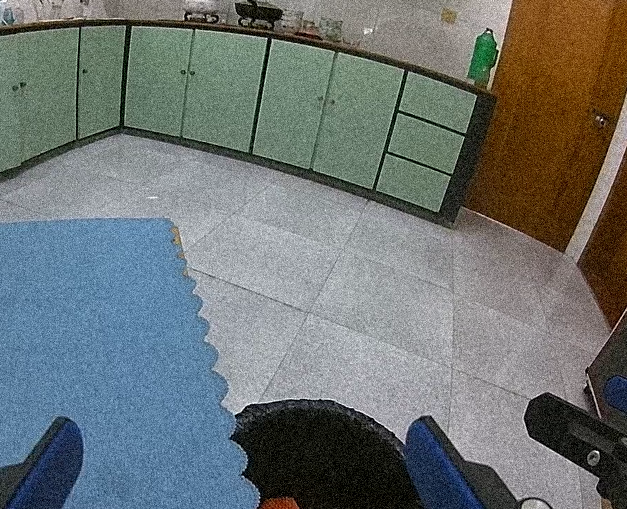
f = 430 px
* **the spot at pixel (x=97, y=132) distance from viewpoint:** 2.33 m
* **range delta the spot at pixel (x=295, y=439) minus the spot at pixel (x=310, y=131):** -1.65 m
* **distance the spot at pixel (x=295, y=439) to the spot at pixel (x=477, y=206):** 2.46 m
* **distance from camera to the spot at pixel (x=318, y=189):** 2.30 m
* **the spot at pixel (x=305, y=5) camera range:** 2.45 m
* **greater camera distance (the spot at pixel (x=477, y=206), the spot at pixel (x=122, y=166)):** the spot at pixel (x=477, y=206)
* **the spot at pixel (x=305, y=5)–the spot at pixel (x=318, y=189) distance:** 1.28 m
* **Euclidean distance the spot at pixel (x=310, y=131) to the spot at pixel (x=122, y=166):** 1.02 m
